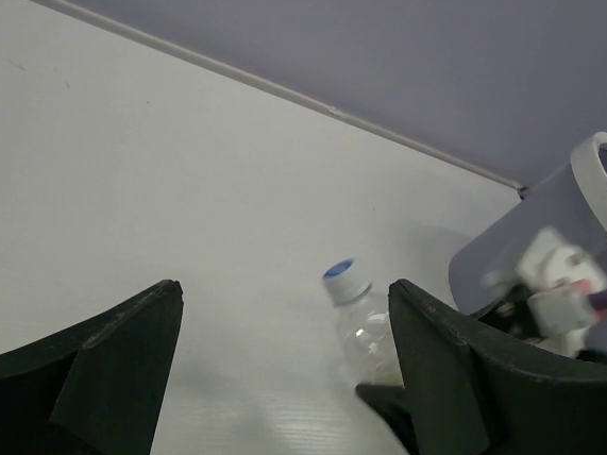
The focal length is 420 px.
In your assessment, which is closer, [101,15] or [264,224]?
[264,224]

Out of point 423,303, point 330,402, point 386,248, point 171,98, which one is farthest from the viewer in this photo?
point 386,248

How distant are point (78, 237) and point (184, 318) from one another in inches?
5.28

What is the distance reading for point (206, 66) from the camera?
664 millimetres

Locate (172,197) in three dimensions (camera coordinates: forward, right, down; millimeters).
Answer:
(496, -156, -36)

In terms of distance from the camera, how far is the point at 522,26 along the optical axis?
668 millimetres

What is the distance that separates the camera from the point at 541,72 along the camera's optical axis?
740 millimetres

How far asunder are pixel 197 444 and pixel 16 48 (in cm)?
50.2

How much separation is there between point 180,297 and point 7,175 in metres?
0.373

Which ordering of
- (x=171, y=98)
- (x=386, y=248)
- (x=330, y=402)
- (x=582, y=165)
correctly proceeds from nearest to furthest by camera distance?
(x=330, y=402) < (x=582, y=165) < (x=171, y=98) < (x=386, y=248)

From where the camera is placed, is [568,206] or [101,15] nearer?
[568,206]

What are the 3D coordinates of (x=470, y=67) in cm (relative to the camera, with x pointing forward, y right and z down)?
(72.4, 28.9, -27.6)

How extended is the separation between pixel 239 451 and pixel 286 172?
1.222 feet

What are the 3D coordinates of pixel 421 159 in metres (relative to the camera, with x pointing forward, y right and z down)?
(0.821, 0.232, -0.132)

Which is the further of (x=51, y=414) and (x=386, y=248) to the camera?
(x=386, y=248)

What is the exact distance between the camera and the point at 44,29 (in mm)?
540

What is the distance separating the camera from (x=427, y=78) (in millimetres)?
738

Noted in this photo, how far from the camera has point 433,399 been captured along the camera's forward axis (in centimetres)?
10.6

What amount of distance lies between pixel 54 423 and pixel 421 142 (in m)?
0.865

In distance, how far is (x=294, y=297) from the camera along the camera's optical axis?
1.654 feet

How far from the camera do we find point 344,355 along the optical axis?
49.5 centimetres

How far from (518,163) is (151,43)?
0.781 metres

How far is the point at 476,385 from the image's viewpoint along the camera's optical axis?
3.15 inches
